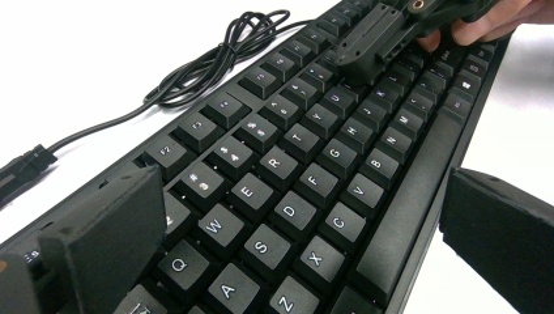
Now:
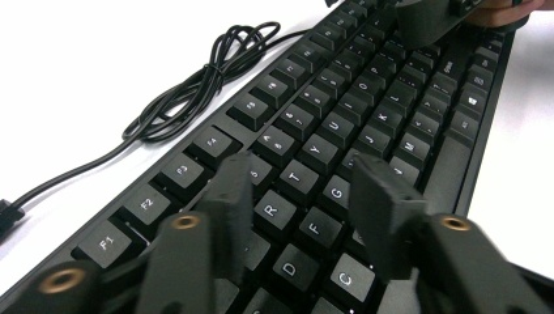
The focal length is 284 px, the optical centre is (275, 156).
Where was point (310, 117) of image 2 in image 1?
[313, 89]
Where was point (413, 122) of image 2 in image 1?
[409, 99]
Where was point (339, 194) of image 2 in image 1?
[336, 154]
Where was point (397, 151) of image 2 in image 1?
[393, 123]
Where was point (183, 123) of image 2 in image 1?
[197, 93]
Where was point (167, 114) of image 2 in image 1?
[183, 84]
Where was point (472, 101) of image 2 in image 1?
[466, 85]
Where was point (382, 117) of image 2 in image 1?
[380, 93]
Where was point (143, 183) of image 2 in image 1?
[163, 134]
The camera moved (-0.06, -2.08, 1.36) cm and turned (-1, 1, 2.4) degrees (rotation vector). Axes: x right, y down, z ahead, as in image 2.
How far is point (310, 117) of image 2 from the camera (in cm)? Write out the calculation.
In image 1: (313, 89)
Lens distortion: small
With the camera's turn undone = (313, 89) rotated by (1, -1, -2.4) degrees = (305, 82)
Parallax in y = 82 − 117 = -35 px
Pixels from centre = 82 − 156 = -74 px
Depth = (focal length × move down − pixels from centre × move ahead) ÷ parallax = (284 × (-2.08) − (-74) × 1.36) ÷ (-35) = (-590.72 − (-100.64)) ÷ (-35) = -490.08 ÷ (-35) = 14.0 cm
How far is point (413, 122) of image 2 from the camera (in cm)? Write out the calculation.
In image 1: (409, 99)
Lens distortion: small
With the camera's turn undone = (409, 99) rotated by (1, -1, -2.4) degrees = (401, 89)
Parallax in y = 89 − 122 = -33 px
Pixels from centre = 89 − 156 = -67 px
Depth = (focal length × move down − pixels from centre × move ahead) ÷ parallax = (284 × (-2.08) − (-67) × 1.36) ÷ (-33) = (-590.72 − (-91.12)) ÷ (-33) = -499.6 ÷ (-33) = 15.1 cm
